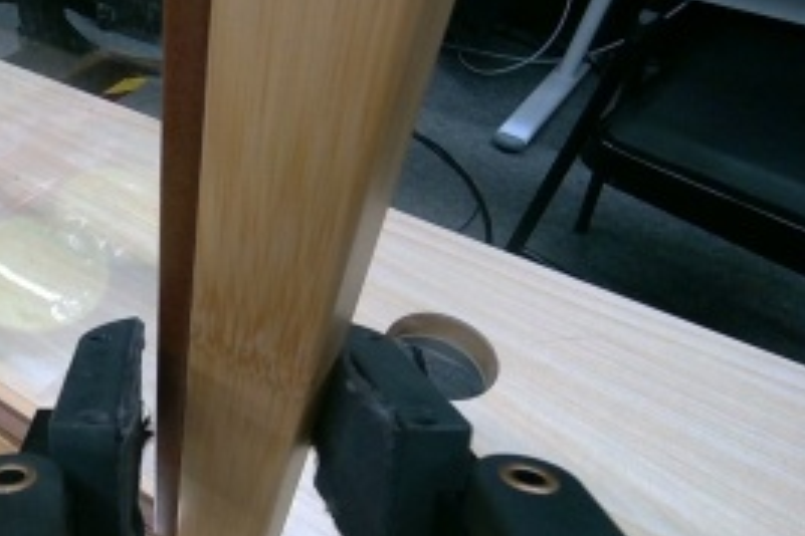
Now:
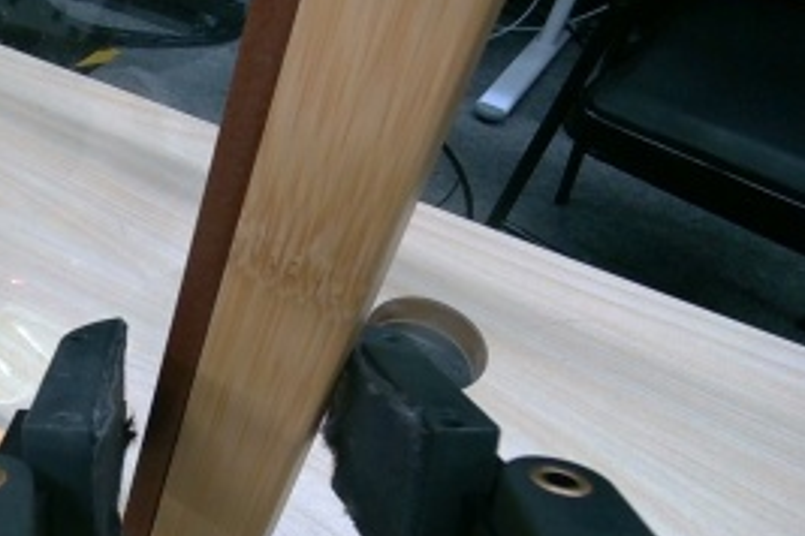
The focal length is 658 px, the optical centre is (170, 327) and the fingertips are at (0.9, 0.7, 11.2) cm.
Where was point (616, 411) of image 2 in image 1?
[620, 420]
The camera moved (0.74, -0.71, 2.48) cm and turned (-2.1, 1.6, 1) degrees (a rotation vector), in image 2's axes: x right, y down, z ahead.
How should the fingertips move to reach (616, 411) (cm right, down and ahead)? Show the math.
Same point in image 1: (620, 420)
Lens distortion: small
With the camera's turn undone = (620, 420) rotated by (2.1, -1.6, -1) degrees = (593, 387)
Parallax in y = 387 − 411 = -24 px
Pixels from centre = 387 − 327 = 60 px
Depth = (focal length × move down − pixels from centre × move ahead) ÷ parallax = (658 × (-0.71) − 60 × 2.48) ÷ (-24) = (-467.18 − 148.8) ÷ (-24) = -615.98 ÷ (-24) = 25.7 cm
Right of the camera ≈ 17.6 cm
Down from the camera ≈ 3.3 cm
From the fingertips = (right, down, depth) − fingertips = (17.6, 3.3, 25.7) − (0.9, 0.7, 11.2) = (16.7, 2.6, 14.5) cm
Between the fingers? no
